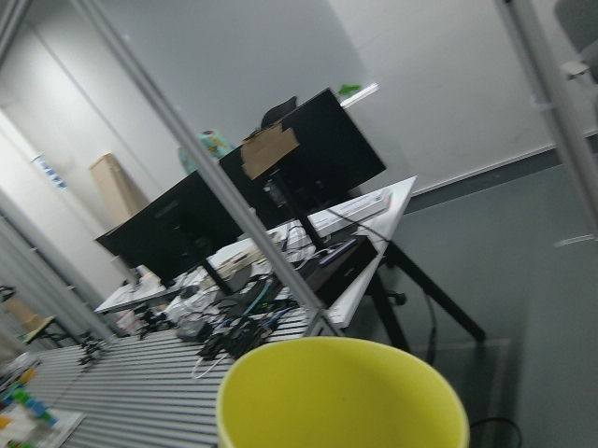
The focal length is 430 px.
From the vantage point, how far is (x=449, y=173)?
2.715 meters

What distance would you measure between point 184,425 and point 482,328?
126.9 centimetres

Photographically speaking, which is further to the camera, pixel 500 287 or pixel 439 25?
pixel 439 25

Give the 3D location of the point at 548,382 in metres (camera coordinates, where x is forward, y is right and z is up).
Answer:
(1.398, 0.805, -0.507)

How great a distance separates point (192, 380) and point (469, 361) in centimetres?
107.4

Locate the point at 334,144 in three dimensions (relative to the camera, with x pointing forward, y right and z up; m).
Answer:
(1.341, 0.111, 0.253)

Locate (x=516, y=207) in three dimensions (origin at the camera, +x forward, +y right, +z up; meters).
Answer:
(2.288, 1.146, 0.096)

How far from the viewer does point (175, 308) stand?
1728 millimetres

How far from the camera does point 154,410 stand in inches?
44.80

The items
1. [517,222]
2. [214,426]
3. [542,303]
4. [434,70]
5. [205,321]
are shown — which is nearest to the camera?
[214,426]

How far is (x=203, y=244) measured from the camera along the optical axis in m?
1.682

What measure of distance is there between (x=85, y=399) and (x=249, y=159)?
1028 millimetres

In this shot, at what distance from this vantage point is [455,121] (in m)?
2.510

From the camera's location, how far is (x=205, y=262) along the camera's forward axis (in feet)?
5.364

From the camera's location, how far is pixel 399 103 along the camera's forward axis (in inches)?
101.85

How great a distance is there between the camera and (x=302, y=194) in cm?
144.5

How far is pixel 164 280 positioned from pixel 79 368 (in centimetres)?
55.3

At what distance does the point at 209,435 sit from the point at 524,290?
4.714 feet

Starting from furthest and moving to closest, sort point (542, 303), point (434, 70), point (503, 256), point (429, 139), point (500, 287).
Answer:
point (429, 139)
point (434, 70)
point (503, 256)
point (500, 287)
point (542, 303)

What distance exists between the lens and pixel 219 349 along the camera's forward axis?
3.851 ft

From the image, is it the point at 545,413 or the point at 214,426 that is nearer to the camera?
the point at 214,426

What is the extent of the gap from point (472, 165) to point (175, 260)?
6.054ft
